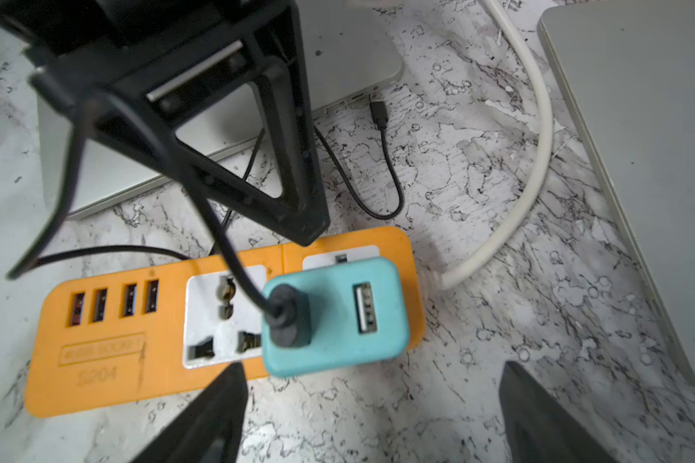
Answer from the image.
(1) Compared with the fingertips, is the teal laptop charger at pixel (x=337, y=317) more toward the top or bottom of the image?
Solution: Top
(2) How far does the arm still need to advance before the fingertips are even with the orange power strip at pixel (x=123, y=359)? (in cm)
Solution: 2.7
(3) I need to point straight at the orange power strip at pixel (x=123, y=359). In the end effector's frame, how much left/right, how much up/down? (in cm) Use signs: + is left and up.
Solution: (+10.2, -2.4)
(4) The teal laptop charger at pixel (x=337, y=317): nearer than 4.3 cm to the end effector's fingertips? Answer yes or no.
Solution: Yes
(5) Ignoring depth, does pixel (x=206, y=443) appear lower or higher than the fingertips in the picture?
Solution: Lower
